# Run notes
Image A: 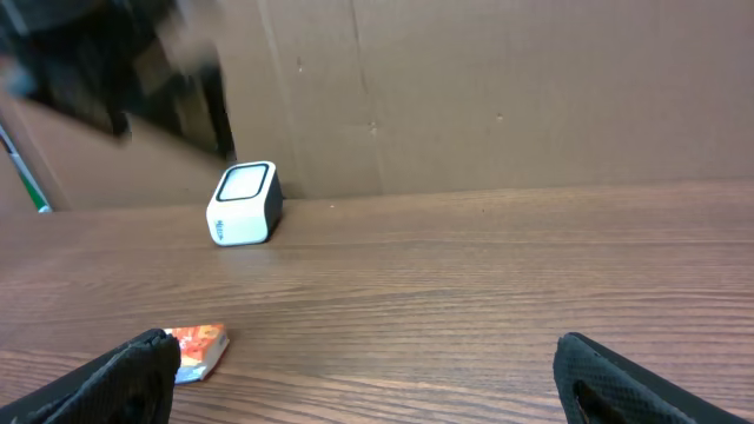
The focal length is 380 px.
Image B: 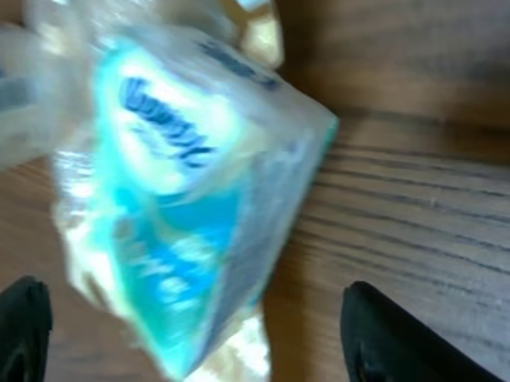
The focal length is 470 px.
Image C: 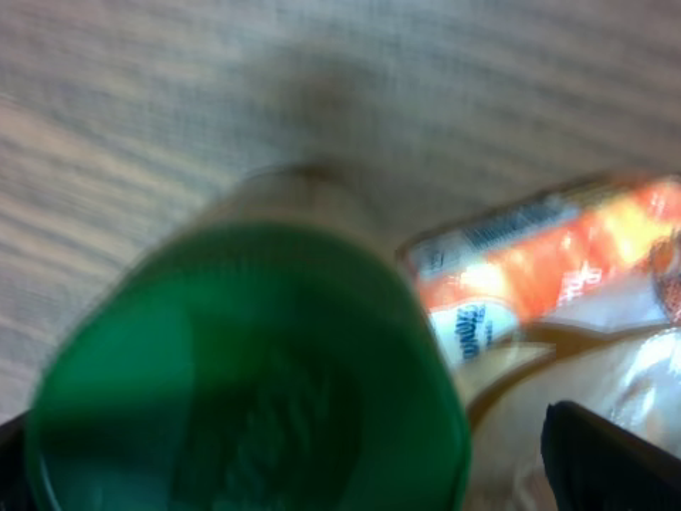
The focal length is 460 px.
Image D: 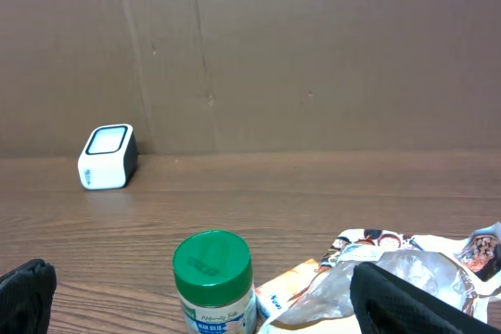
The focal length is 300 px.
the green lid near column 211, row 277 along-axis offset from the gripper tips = 10.3 cm.
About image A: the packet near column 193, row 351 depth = 33.6 cm.
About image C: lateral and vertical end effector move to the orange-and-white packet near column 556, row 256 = Right by 6.2 cm; up by 2.0 cm.
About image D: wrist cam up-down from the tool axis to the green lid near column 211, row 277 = Down by 10.3 cm.
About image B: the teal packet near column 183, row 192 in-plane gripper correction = Left by 0.5 cm; up by 1.9 cm.
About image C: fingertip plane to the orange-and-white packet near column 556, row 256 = 4.0 cm.
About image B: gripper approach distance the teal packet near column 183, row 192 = 1.2 cm.
